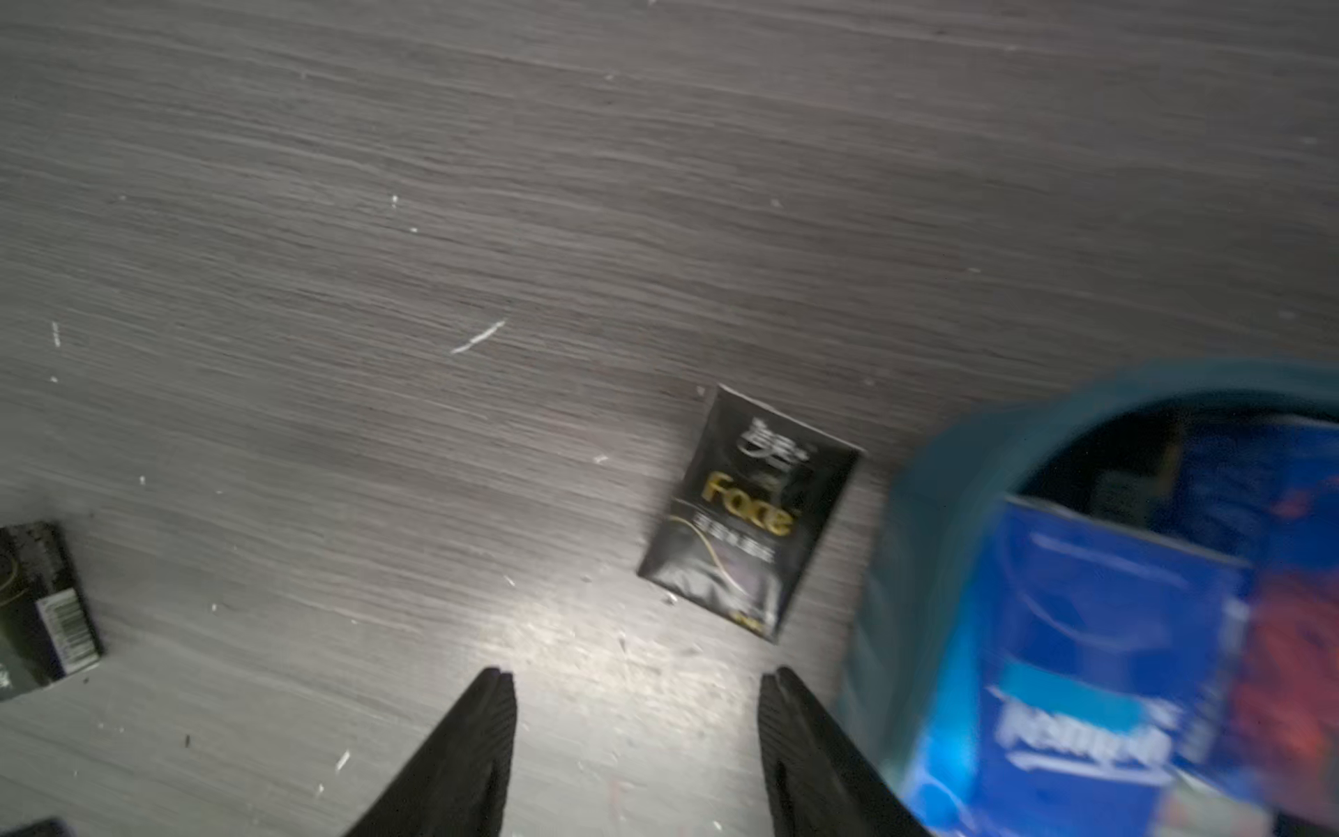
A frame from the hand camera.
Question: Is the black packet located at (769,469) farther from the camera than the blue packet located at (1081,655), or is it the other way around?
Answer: The black packet.

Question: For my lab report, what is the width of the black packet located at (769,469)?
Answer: Roughly 4.4 cm.

